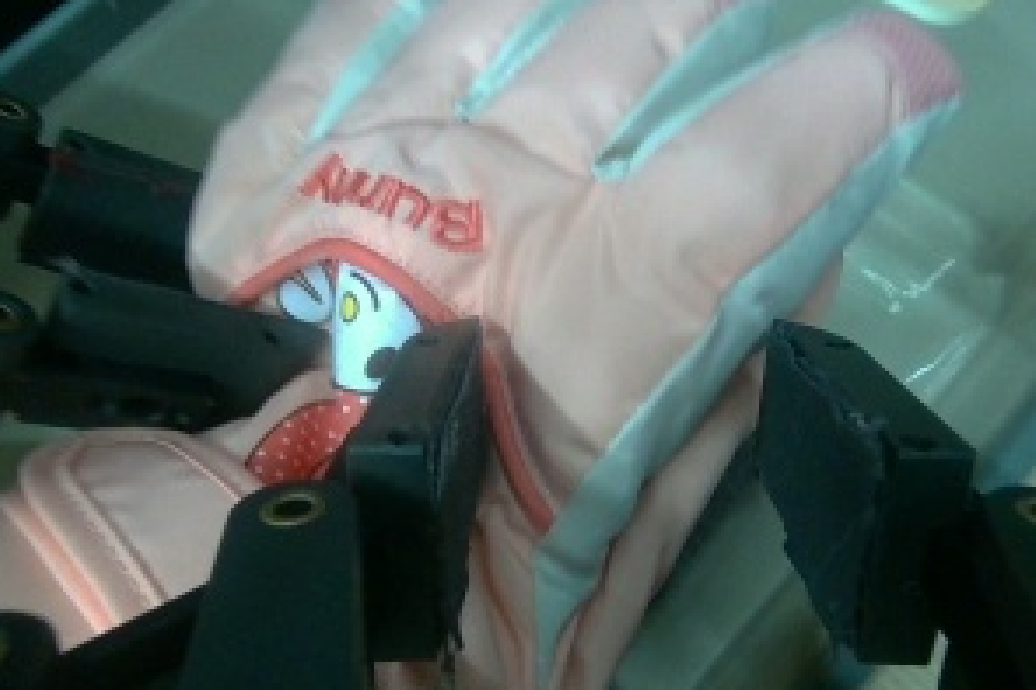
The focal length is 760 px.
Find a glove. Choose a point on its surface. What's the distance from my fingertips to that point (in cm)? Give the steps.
Where the fingertips would meet: pixel (608, 394), depth ≈ 11.2 cm
Glove: pixel (530, 152), depth ≈ 10.0 cm
Ahead = object depth - fingertip depth = 10.0 - 11.2 = -1.2 cm
Right of the fingertips ≈ -1.1 cm
Down from the fingertips ≈ -3.2 cm
Straight-line distance = √(ahead² + right² + down²) = √((-1.2)² + (-1.1)² + (-3.2)²) = 3.6 cm
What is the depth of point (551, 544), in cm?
9.1
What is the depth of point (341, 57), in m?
0.121
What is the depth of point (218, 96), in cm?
19.3
